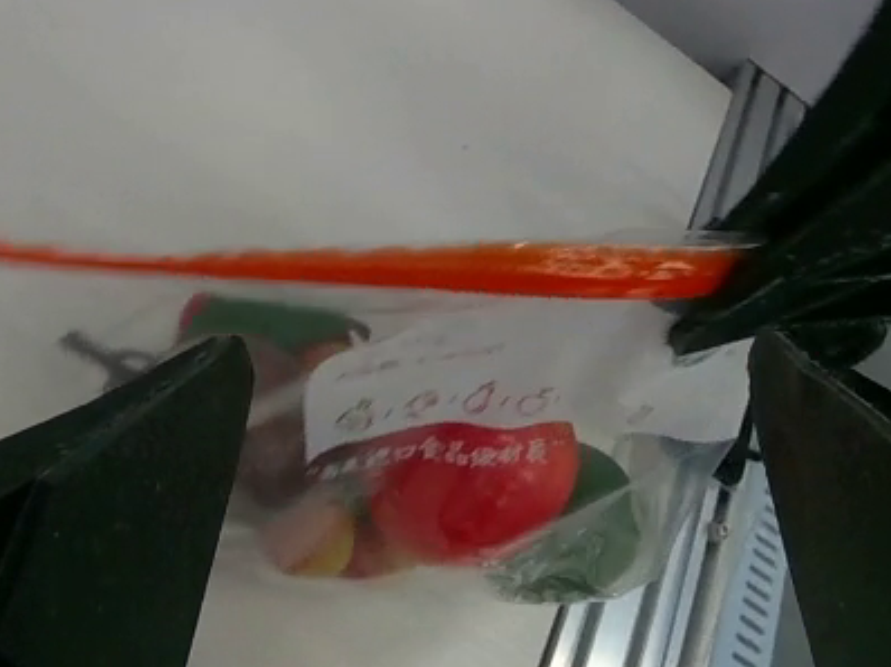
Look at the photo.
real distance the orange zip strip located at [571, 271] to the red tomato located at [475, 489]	10.8 cm
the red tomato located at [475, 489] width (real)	6.6 cm
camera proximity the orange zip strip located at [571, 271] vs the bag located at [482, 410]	The orange zip strip
